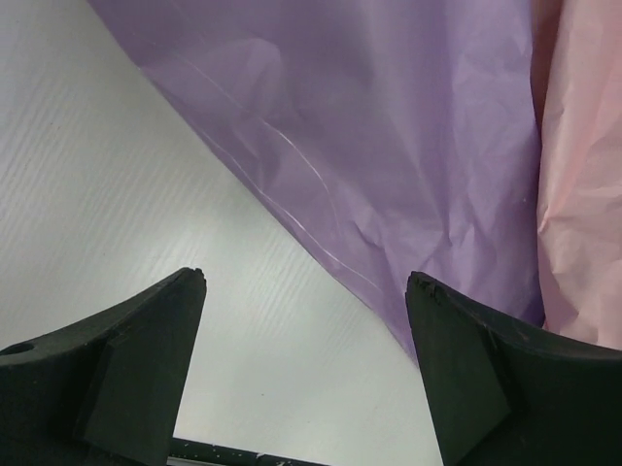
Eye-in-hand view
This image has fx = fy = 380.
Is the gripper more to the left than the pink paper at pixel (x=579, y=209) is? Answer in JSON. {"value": true}
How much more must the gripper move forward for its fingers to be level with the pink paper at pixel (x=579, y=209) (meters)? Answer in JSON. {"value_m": 0.099}
